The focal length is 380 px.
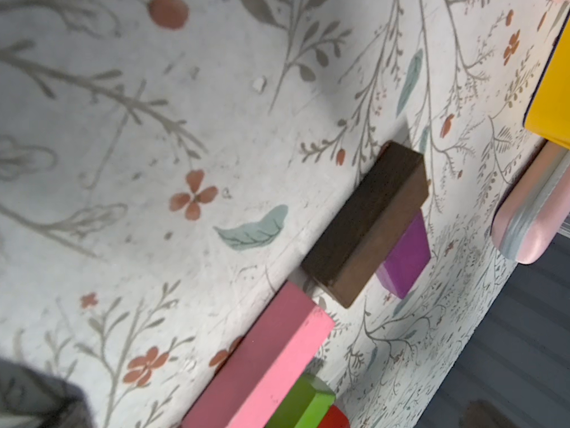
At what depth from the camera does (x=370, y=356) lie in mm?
269

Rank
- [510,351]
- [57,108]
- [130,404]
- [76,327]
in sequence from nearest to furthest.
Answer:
[57,108] < [76,327] < [130,404] < [510,351]

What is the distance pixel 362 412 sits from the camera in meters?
0.334

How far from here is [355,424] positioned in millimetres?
333

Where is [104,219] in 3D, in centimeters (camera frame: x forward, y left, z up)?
(7.8, 3.8, -0.1)

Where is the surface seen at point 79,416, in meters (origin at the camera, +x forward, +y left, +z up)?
(0.091, 0.049, -0.045)

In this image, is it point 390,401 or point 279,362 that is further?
point 390,401

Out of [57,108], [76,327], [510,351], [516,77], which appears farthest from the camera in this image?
[510,351]

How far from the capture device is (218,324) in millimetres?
123

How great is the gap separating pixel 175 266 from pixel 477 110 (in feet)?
0.598

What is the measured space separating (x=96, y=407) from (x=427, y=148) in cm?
16.2

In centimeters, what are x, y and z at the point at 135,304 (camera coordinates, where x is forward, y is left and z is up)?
(9.4, 3.7, -2.1)

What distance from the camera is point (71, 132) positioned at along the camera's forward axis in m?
0.066

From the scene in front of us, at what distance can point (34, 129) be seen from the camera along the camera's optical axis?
0.062 meters

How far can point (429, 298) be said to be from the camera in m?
0.326

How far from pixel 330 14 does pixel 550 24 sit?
8.01 inches

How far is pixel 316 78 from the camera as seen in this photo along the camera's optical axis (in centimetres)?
10.4

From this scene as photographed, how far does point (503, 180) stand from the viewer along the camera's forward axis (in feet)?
1.065

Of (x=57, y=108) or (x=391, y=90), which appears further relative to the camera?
(x=391, y=90)

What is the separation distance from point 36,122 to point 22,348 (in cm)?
4.5

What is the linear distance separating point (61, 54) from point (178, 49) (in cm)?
2.1

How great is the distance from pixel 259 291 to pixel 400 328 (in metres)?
0.205

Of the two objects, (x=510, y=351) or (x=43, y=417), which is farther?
(x=510, y=351)
